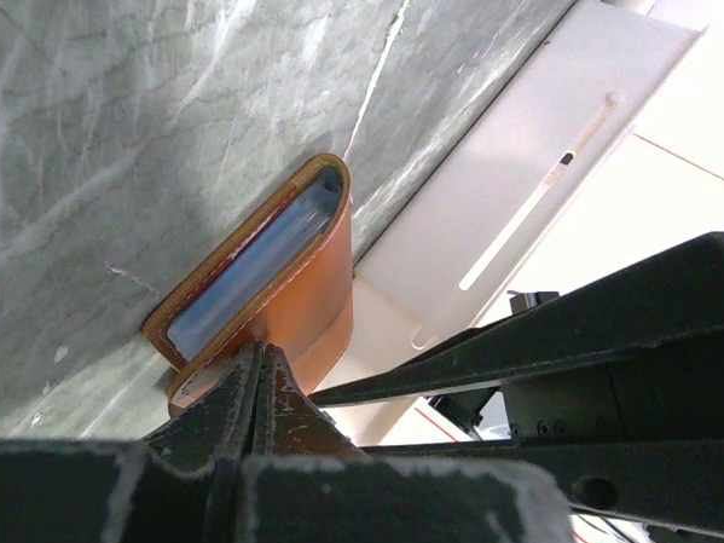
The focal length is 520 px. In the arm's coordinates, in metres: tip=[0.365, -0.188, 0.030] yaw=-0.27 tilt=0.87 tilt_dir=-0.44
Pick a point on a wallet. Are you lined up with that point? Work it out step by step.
Wallet: pixel (266, 293)
Where the gripper would land, going straight down: (207, 308)
Error right in the image: about 0.007 m
Error up in the image: about 0.019 m
Image right, in the arm's axes = (cos(yaw), sin(yaw)) = (cos(-0.27), sin(-0.27)) = (0.964, -0.267)
Image up, in the arm's axes = (-sin(yaw), cos(yaw)) = (0.267, 0.964)
Move = error right * image right + error up * image up = 0.007 * (0.964, -0.267) + 0.019 * (0.267, 0.964) = (0.012, 0.016) m
New position = tip + move = (0.365, -0.188) + (0.012, 0.016) = (0.377, -0.172) m
Length of the move = sqrt(0.012^2 + 0.016^2) = 0.02000 m
Lined up (within 0.02 m)? 0.02000 >= 0.02, so no
